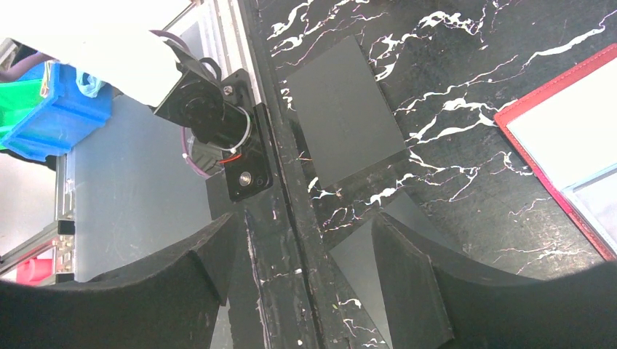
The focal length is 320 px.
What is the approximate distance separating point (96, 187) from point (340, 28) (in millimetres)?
566

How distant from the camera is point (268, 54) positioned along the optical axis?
46.6 centimetres

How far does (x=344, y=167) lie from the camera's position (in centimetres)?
33.7

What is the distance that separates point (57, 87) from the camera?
0.572 metres

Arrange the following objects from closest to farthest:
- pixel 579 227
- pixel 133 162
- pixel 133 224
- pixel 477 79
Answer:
1. pixel 579 227
2. pixel 477 79
3. pixel 133 224
4. pixel 133 162

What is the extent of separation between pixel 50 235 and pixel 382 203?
2.282 ft

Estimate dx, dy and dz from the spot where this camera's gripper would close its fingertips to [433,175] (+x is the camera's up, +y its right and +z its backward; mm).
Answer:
(21, 126, -165)

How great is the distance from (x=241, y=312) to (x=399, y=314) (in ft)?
1.087

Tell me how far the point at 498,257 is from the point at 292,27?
1.272ft

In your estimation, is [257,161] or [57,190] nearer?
[257,161]

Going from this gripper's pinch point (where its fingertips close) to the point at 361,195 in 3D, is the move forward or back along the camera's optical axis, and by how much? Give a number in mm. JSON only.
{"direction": "forward", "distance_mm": 198}

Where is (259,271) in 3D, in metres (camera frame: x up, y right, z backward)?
(-0.118, -0.062, -0.396)

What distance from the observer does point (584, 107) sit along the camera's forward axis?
0.256 m

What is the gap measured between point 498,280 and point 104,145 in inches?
29.76

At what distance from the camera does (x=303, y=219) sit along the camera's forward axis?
1.256 feet

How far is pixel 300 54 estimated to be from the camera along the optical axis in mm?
435

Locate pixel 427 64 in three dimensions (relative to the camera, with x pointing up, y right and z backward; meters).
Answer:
(0.123, 0.129, -0.341)

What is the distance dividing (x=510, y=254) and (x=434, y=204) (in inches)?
2.95

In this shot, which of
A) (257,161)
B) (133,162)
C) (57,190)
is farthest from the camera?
(57,190)

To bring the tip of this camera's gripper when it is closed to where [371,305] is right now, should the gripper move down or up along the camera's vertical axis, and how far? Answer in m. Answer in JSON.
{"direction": "down", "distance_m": 0.100}

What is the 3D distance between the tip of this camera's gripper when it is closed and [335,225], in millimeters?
212

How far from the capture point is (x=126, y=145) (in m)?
0.608

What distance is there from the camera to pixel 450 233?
0.296 metres

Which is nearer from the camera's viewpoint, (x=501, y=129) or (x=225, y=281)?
(x=225, y=281)

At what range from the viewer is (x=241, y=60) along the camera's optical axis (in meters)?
0.498

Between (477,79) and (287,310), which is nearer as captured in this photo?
(477,79)

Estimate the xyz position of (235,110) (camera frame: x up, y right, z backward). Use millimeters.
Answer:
(88, -96, -411)
